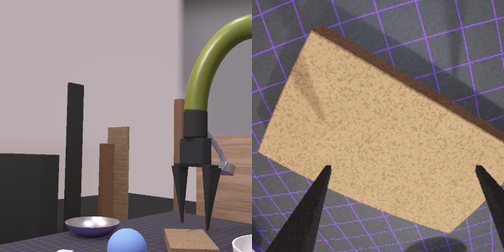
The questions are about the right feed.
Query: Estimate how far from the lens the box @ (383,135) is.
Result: The depth is 14.9 cm.
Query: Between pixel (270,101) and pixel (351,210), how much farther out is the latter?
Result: Close to 4.9 cm.
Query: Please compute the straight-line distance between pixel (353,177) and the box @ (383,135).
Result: That's roughly 3.7 cm.
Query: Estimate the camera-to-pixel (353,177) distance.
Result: Somewhere near 16.6 cm.
